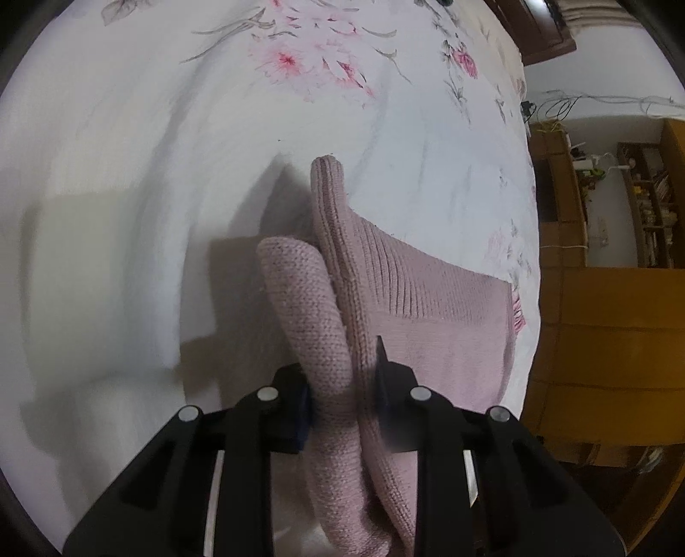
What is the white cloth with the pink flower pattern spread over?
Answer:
Probably a bed or other flat surface
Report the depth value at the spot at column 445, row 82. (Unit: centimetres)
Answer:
29.8
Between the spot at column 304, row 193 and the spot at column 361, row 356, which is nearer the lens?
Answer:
spot at column 361, row 356
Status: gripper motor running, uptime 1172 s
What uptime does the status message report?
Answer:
1172 s
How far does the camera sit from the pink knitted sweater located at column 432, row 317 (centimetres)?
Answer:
23.8
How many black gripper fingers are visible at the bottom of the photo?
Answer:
Two
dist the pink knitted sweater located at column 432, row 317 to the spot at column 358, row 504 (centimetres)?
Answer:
18.0
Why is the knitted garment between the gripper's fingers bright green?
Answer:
It isn't green; the knitted garment is a dusty pink.
